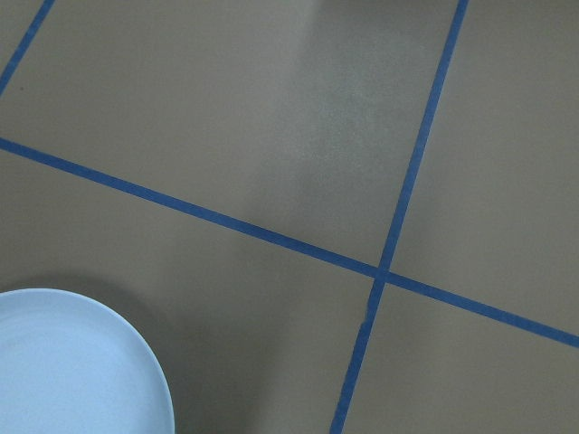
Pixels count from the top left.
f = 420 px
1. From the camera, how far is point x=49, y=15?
Somewhere near 42 cm.
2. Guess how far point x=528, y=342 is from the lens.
The camera is 37 cm from point x=528, y=342.
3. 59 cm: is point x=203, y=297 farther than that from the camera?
no
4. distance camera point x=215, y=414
Roughly 35 cm from the viewpoint.
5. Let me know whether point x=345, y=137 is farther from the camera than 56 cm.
no
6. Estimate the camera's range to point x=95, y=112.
I'd say 40 cm.
